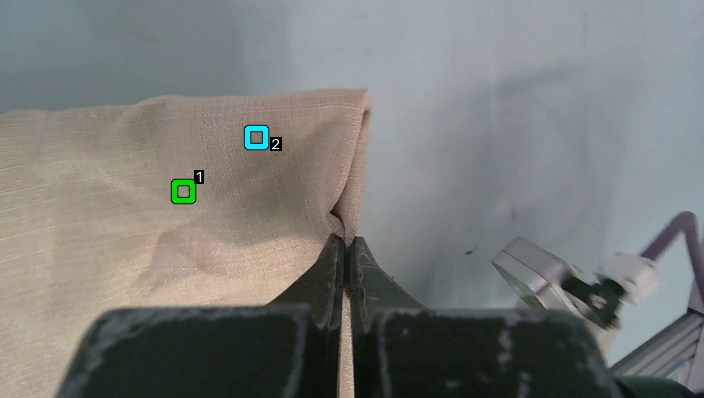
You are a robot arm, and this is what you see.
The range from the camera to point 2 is 15.7 cm.
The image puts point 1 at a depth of 16.1 cm.
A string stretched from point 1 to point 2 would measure 4.2 cm.
